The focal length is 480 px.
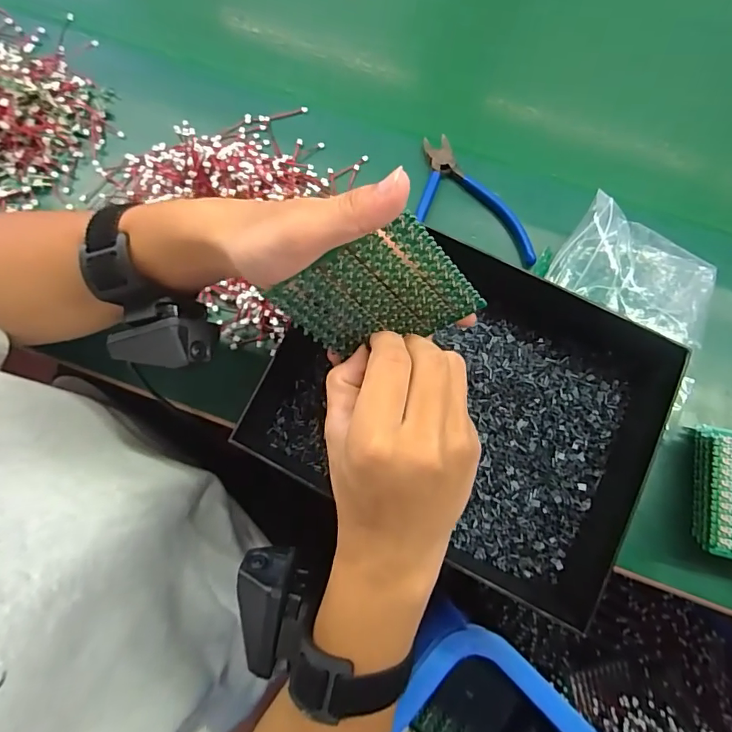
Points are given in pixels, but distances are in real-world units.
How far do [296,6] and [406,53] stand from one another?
159 millimetres

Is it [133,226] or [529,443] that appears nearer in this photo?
[133,226]

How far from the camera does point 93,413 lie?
393 millimetres

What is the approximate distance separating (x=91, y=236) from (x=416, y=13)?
1.857 feet

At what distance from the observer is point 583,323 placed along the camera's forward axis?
0.313 meters

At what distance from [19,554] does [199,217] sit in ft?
0.573

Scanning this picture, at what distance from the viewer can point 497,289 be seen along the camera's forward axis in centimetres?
32.5

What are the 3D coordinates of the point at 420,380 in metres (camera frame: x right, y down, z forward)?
(0.026, 0.006, 0.220)

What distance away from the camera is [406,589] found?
0.243 meters

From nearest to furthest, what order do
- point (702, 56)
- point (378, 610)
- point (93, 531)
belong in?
point (378, 610) → point (93, 531) → point (702, 56)

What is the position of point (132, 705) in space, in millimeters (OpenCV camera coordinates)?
(-125, 183, 292)

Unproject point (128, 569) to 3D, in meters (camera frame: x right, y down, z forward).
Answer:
(-0.138, 0.118, 0.309)

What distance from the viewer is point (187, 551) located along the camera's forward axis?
1.360ft

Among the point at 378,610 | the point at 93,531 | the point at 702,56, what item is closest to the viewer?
the point at 378,610

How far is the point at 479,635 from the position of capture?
1.253 feet

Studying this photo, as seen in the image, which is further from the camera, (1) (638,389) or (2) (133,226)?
(1) (638,389)

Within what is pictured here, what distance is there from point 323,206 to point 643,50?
26.92 inches

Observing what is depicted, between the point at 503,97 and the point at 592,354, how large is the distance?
0.550m

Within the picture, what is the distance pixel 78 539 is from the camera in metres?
0.271

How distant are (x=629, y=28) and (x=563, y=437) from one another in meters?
0.613

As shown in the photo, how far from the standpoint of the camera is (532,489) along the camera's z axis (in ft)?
1.080

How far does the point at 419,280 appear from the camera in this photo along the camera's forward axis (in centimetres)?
24.3

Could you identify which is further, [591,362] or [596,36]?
[596,36]
